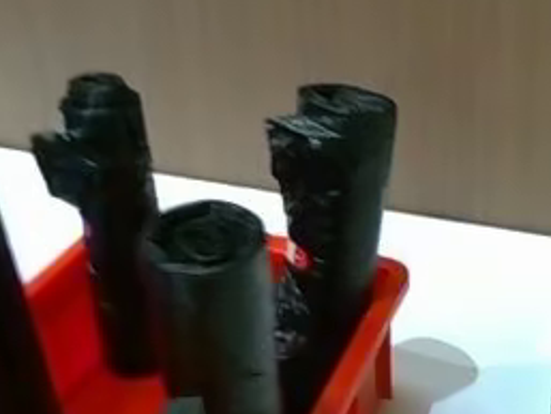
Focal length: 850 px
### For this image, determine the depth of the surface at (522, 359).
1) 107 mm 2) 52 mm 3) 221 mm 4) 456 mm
4)

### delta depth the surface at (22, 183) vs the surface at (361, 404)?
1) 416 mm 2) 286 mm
2)

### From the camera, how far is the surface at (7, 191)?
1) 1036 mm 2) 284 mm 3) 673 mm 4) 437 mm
3)

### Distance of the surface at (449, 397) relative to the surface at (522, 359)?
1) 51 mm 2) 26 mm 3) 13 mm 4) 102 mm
1)

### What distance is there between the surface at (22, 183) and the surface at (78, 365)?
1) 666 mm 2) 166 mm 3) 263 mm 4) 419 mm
3)

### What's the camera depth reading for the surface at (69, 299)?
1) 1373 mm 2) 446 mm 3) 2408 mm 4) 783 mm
2)

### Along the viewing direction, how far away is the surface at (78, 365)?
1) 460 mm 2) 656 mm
1)

